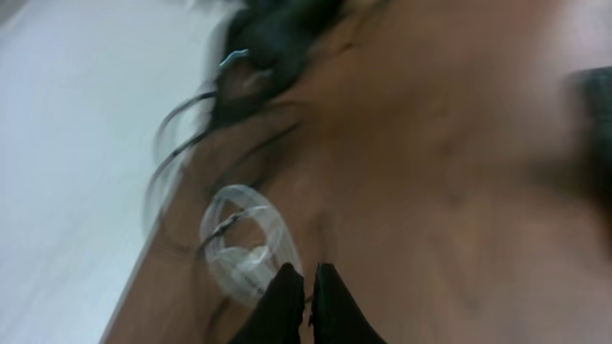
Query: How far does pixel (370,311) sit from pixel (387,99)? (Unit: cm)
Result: Around 38.9 cm.
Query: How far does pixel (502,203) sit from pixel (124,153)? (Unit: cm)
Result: Around 65.2 cm.
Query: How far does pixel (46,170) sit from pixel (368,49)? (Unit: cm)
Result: Around 65.6 cm.
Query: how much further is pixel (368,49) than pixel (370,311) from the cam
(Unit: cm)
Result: Around 30.1 cm.
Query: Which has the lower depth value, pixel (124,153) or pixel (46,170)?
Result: Pixel (46,170).
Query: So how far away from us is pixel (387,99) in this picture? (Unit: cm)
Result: Around 60.7 cm.
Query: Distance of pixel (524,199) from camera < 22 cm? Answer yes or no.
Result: No.
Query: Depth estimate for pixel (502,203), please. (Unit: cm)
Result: Around 42.9 cm.
